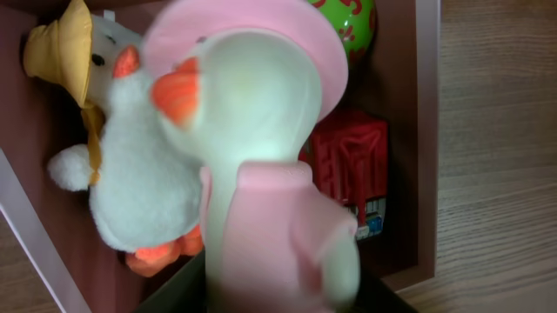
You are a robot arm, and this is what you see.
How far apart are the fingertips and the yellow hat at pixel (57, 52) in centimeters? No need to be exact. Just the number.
14

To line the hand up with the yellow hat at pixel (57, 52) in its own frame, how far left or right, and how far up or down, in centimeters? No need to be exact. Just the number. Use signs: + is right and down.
[-10, -6]

